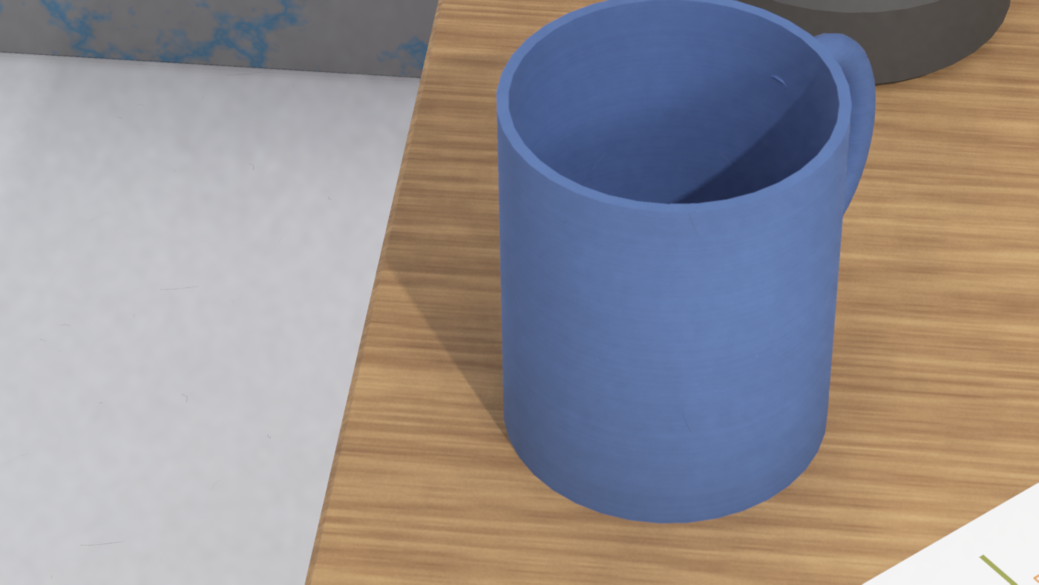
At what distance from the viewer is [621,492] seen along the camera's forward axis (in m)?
0.77

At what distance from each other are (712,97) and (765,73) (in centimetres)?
2.0

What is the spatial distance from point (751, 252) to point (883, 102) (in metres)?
0.20

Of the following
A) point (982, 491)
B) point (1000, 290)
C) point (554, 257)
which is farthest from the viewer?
point (1000, 290)

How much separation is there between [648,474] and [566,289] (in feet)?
0.20

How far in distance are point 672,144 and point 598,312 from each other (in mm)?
84

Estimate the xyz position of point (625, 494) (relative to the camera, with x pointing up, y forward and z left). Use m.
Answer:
(-0.052, 0.766, -0.027)

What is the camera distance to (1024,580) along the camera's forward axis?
0.75m

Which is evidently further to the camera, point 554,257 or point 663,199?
point 663,199

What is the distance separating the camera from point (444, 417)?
2.629 ft

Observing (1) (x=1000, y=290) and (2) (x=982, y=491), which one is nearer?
(2) (x=982, y=491)

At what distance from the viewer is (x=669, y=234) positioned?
705 mm

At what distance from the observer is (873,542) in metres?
0.77

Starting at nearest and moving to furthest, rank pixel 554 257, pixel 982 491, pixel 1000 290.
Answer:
pixel 554 257, pixel 982 491, pixel 1000 290

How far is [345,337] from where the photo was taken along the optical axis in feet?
6.18

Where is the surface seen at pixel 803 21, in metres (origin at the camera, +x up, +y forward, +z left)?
(0.081, 0.889, -0.085)

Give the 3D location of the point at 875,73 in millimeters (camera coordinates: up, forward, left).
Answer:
(66, 899, -107)

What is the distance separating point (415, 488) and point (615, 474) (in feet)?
0.18

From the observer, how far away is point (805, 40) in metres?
0.75

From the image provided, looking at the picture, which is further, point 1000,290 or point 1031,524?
point 1000,290

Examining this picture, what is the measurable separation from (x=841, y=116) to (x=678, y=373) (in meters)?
0.07

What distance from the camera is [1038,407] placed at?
80.1cm

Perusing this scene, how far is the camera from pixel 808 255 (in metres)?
0.73
